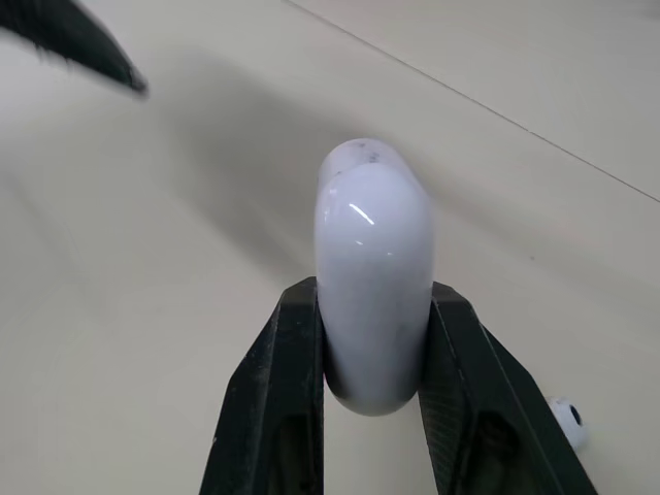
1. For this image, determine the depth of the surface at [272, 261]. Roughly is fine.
~0.20 meters
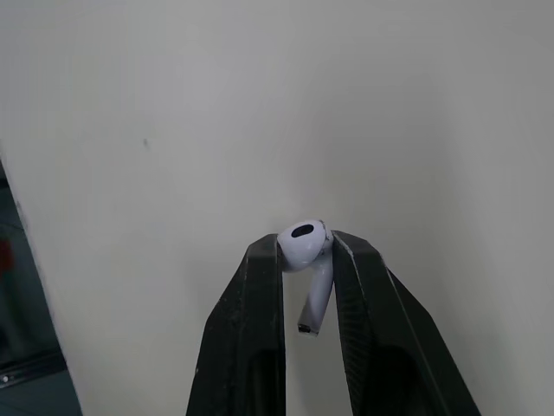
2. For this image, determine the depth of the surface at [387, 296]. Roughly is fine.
~0.07 meters
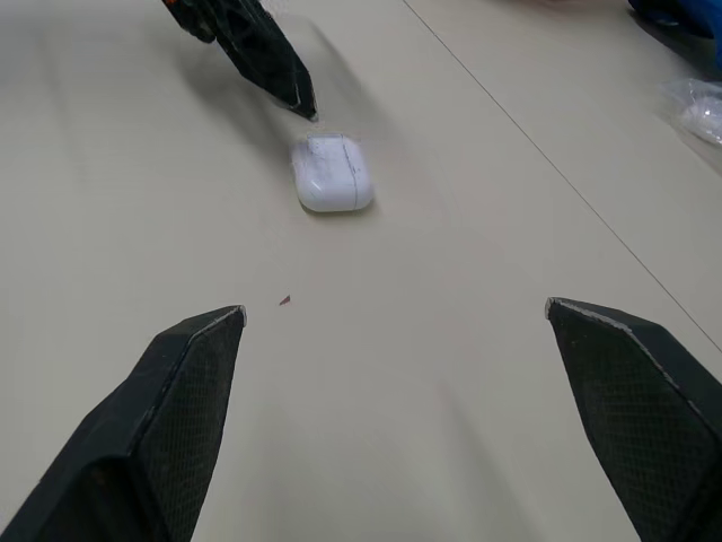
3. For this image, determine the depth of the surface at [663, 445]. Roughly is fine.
~0.06 meters
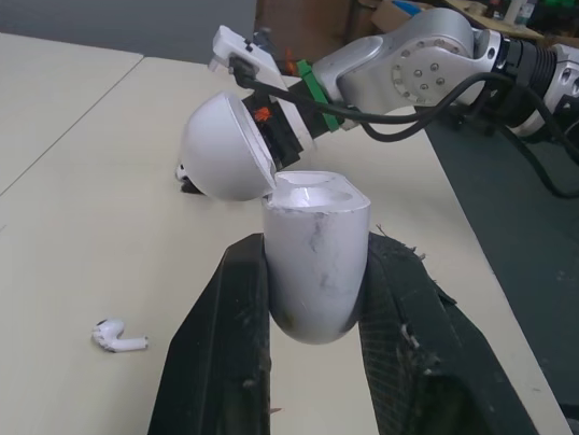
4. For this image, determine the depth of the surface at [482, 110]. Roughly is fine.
~0.30 meters
